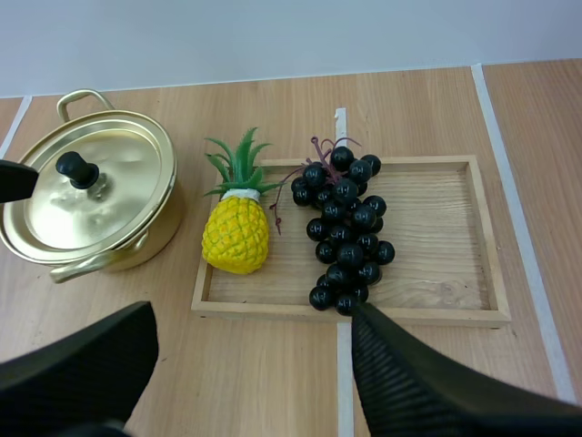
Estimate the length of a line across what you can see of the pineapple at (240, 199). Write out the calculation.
Actual size ≈ 12.4 cm
Edge pixels: (238, 273), (243, 136)
Size in the image = √((243 - 238)² + (273 - 136)²) = 137 px
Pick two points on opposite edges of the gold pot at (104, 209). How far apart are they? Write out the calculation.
Actual size ≈ 16.3 cm
Edge pixels: (53, 265), (148, 118)
Size in the image = √((148 - 53)² + (265 - 118)²) = 175 px
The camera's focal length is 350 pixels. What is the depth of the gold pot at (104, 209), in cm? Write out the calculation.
Depth = focal length · actual size / size in the image = 350 · 16.3 / 175 = 32.6 cm
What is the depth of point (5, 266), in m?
0.382
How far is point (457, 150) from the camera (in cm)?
37.4
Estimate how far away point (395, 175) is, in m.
0.359
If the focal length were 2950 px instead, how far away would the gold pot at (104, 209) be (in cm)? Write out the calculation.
Depth = focal length · actual size / size in the image = 2950 · 16.3 / 175 = 274.8 cm
